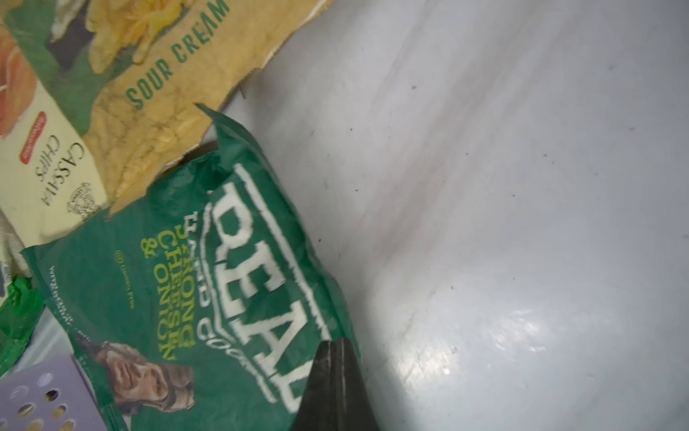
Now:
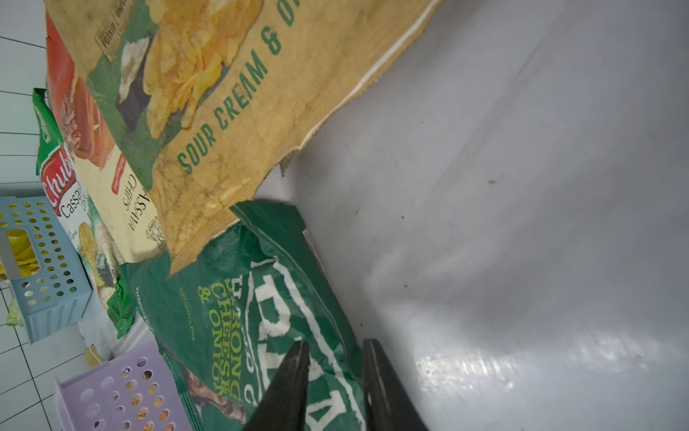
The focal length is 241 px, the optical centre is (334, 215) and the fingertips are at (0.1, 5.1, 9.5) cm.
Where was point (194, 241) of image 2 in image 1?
[142, 179]
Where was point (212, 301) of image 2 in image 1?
[158, 254]
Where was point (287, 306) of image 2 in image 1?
[249, 212]
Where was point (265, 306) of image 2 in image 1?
[225, 220]
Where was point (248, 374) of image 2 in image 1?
[203, 309]
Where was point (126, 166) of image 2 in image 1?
[47, 124]
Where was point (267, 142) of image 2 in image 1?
[228, 73]
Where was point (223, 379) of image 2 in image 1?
[171, 331]
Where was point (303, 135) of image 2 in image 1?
[264, 58]
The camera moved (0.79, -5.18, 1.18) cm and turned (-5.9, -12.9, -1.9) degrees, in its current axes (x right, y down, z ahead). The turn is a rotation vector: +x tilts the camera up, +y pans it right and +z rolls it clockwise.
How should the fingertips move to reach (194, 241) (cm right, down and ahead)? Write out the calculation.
Match in image 1: (142, 179)
Lens distortion: small
With the camera's turn undone = (142, 179) rotated by (5.9, 12.9, 1.9) degrees = (217, 155)
Disparity in y = 155 − 241 = -86 px
Pixels from centre = 155 − 215 = -60 px
Depth = (focal length × move down − pixels from centre × move ahead) / disparity = (241 × (-5.18) − (-60) × 1.18) / (-86) = (-1248.38 − (-70.8)) / (-86) = -1177.58 / (-86) = 13.7 cm
Right of the camera = (x − centre x) × depth / focal length = (194 − 334) × 13.7 / 241 = -8.0 cm
Down from the camera = (y − centre y) × depth / focal length = (241 − 215) × 13.7 / 241 = 1.5 cm
From the fingertips = (right, down, depth) − fingertips = (-8.0, 1.5, 13.7) − (0.1, 5.1, 9.5) = (-8.1, -3.6, 4.2) cm
Between the fingers? no
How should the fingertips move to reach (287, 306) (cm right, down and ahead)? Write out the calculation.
Match in image 1: (249, 212)
Lens distortion: small
With the camera's turn undone = (249, 212) rotated by (5.9, 12.9, 1.9) degrees = (307, 186)
Disparity in y = 186 − 306 = -120 px
Pixels from centre = 186 − 215 = -29 px
Depth = (focal length × move down − pixels from centre × move ahead) / disparity = (241 × (-5.18) − (-29) × 1.18) / (-120) = (-1248.38 − (-34.22)) / (-120) = -1214.16 / (-120) = 10.1 cm
Right of the camera ≈ -2.0 cm
Down from the camera ≈ 3.6 cm
From the fingertips = (right, down, depth) − fingertips = (-2.0, 3.6, 10.1) − (0.1, 5.1, 9.5) = (-2.1, -1.5, 0.6) cm
Between the fingers? maybe
